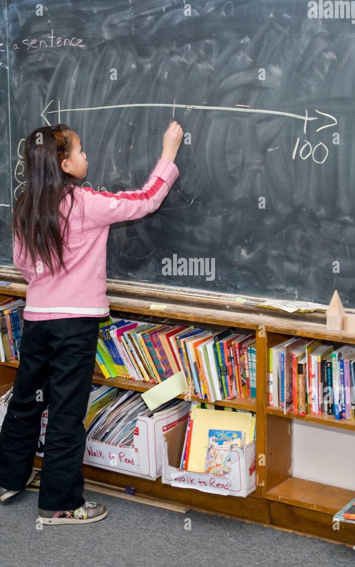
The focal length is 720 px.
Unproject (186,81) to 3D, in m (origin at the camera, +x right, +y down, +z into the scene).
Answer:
(0.03, -0.81, 2.90)

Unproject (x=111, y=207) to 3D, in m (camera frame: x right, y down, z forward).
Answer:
(-0.25, -0.29, 2.76)

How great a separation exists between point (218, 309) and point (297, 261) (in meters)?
0.39

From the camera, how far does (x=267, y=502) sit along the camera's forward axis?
287 centimetres

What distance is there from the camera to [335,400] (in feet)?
8.56

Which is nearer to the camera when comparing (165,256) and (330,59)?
(330,59)

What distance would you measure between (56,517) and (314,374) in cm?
121

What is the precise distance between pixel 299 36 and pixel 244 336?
118cm

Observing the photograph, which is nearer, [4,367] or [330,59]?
[330,59]

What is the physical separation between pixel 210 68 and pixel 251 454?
59.8 inches

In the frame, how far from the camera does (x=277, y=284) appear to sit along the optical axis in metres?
2.83

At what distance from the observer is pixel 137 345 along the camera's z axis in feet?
9.98

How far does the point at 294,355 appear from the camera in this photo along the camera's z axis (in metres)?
2.69

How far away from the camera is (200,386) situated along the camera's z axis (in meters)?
2.92

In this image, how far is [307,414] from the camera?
269 cm

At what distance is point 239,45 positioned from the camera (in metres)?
2.76

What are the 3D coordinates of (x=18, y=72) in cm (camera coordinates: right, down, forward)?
(-75, -100, 342)

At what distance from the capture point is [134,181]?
3.12 m

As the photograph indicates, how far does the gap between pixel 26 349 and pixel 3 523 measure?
0.72 meters

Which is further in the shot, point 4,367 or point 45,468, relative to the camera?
point 4,367

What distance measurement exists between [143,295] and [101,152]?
661 millimetres
